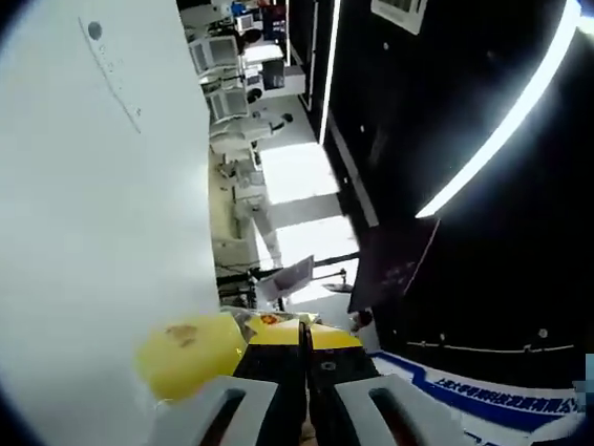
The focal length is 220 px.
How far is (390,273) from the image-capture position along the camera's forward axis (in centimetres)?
90.1

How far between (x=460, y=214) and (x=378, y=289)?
180.3cm

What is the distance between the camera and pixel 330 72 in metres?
3.570

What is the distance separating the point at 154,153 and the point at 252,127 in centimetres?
306.6

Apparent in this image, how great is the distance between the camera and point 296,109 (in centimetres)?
603.6

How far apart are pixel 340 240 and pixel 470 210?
339.0 cm

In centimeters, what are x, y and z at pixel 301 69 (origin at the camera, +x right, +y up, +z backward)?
(10.3, 451.1, -542.9)

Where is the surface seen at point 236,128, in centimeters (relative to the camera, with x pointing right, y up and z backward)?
(-93.7, 144.4, -311.3)

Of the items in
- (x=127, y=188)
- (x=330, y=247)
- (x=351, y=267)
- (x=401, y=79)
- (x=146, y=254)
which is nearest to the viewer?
(x=127, y=188)

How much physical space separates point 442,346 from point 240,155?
5114 mm

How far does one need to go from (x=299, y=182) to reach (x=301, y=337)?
5.396 m

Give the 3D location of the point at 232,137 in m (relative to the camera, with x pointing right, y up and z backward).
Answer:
(-1.023, 1.329, -3.214)

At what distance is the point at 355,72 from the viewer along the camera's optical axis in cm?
306.4

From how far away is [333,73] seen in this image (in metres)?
3.654

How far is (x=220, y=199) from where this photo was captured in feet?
13.408

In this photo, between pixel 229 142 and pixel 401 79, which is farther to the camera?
pixel 229 142

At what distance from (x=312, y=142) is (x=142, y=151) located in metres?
5.847

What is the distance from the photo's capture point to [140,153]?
0.333 metres

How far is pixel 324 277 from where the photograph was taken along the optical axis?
1.873 metres

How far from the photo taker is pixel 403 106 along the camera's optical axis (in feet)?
7.759

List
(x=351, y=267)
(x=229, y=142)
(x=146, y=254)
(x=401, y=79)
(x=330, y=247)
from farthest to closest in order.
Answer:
(x=330, y=247) → (x=351, y=267) → (x=229, y=142) → (x=401, y=79) → (x=146, y=254)

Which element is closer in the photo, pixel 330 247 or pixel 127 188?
pixel 127 188

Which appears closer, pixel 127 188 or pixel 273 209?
pixel 127 188
